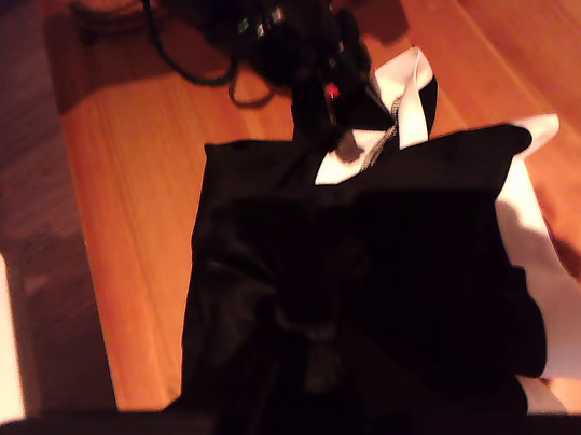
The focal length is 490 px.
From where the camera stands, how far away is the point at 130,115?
1.522 feet

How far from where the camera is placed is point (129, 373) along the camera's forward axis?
37.4 cm

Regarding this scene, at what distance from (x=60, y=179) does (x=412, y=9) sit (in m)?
1.441

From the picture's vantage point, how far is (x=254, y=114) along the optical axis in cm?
41.7

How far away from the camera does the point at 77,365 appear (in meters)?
1.326

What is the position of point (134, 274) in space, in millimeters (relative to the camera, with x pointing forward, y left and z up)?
(403, 127, -46)

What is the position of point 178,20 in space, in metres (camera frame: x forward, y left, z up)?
(0.486, 0.111, 0.195)

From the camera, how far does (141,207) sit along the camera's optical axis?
423 mm

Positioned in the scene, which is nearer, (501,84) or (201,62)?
(501,84)

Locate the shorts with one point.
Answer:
(378, 253)

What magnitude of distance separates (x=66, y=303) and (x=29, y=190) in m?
0.444

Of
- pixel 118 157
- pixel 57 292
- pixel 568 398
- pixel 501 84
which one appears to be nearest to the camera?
pixel 568 398

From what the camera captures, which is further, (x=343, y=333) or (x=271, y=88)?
(x=271, y=88)

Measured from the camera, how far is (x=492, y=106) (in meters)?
0.352

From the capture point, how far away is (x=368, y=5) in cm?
41.7

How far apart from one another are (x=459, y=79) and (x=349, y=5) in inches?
4.88

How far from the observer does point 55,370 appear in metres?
1.347

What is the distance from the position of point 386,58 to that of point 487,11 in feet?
0.275
